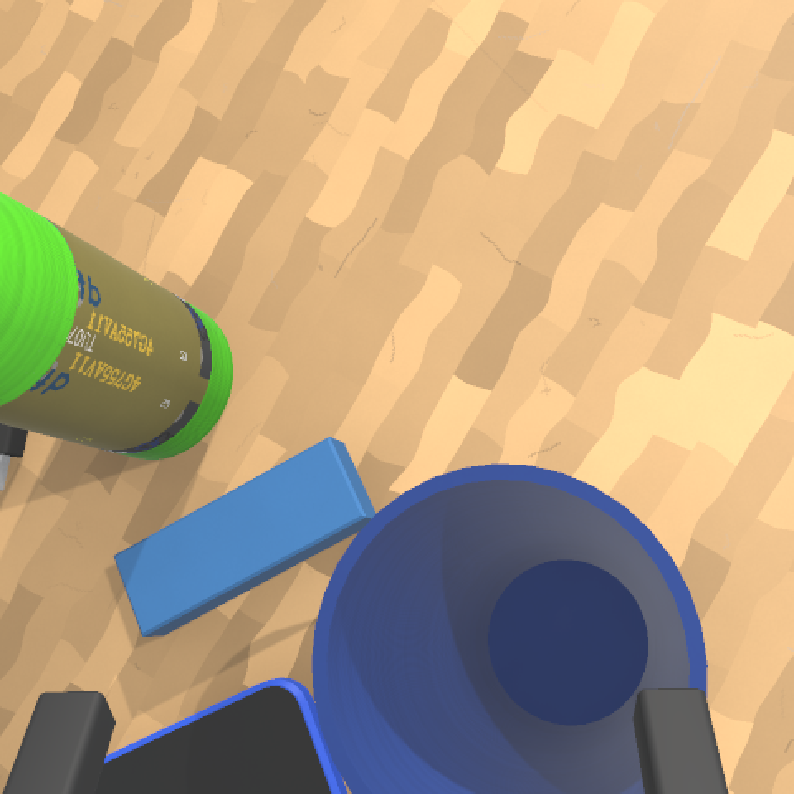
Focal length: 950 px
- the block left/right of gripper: left
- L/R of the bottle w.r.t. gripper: left
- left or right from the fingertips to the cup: right
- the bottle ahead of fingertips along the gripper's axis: 11 cm
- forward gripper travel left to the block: 12 cm
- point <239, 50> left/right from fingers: left 7 cm
